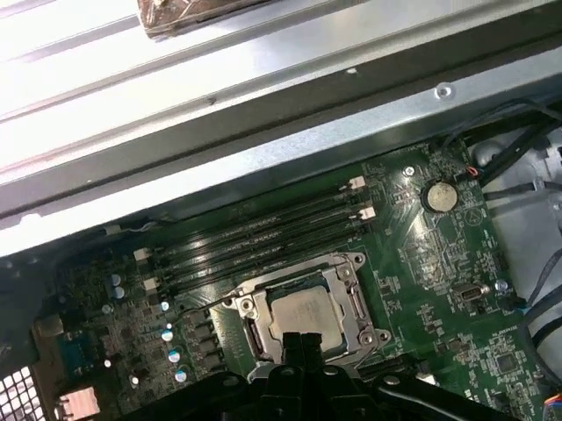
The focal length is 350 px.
Does the silver cpu cover at (x=350, y=294) sit beyond the 5 inches mark from the camera?
[A] No
[B] Yes
=> [B]
Work out how far the surface at (x=186, y=216) is from the camera's viewpoint.
[A] 9.4 inches
[B] 6.4 inches
=> [A]
What depth would a depth sensor at the camera report for the surface at (x=137, y=103)?
[A] 10.6 inches
[B] 2.8 inches
[C] 5.5 inches
[D] 20.4 inches
=> [A]
Let me know the depth of the surface at (x=461, y=321).
[A] 37.0 inches
[B] 14.8 inches
[C] 23.4 inches
[D] 9.3 inches
=> [D]
How far does the camera sit from the surface at (x=523, y=408)?
[A] 15.6 inches
[B] 9.3 inches
=> [B]
What is the distance between the camera and the surface at (x=536, y=390)?
[A] 22.1 inches
[B] 9.3 inches
[C] 6.0 inches
[D] 14.3 inches
=> [B]
Check whether the distance from the camera to the surface at (x=454, y=182) exceeds 23 inches.
[A] No
[B] Yes
=> [A]
what's the real distance the silver cpu cover at (x=350, y=294) to the surface at (x=137, y=103)
[A] 18.3 inches
[B] 8.4 inches
=> [B]
